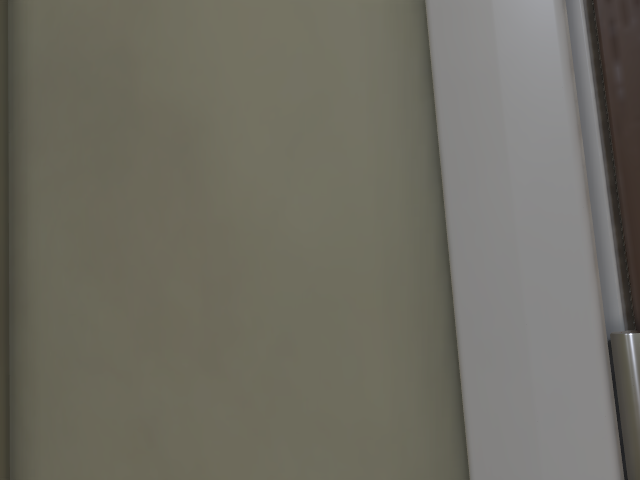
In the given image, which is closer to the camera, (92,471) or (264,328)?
(264,328)

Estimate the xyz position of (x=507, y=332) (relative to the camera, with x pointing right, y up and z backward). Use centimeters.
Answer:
(6.8, -3.4, -20.3)

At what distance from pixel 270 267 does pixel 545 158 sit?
0.475 ft

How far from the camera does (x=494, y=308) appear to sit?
0.206 m

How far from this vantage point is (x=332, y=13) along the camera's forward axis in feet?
0.908

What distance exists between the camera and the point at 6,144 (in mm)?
432

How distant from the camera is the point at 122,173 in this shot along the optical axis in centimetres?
35.7

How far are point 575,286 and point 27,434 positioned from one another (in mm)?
380

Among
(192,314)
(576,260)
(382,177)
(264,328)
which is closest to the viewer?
(576,260)

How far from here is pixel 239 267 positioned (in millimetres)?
300

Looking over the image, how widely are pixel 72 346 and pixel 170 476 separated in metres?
0.117

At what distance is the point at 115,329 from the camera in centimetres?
35.2

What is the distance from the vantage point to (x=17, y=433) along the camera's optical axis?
0.403m

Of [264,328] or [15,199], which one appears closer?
[264,328]

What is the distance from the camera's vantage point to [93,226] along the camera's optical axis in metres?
0.370

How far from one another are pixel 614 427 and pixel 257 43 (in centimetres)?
24.4

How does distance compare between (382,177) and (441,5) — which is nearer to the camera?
(441,5)

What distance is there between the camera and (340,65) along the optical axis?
27.3cm

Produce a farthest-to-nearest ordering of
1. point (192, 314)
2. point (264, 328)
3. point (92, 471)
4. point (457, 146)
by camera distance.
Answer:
point (92, 471) > point (192, 314) > point (264, 328) > point (457, 146)

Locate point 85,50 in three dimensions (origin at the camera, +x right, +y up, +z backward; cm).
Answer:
(-16.3, 13.1, -38.6)

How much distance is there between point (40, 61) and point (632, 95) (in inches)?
15.56

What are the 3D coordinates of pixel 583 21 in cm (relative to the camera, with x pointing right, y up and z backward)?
(9.9, 8.2, -20.9)

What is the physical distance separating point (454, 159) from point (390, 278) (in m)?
0.063
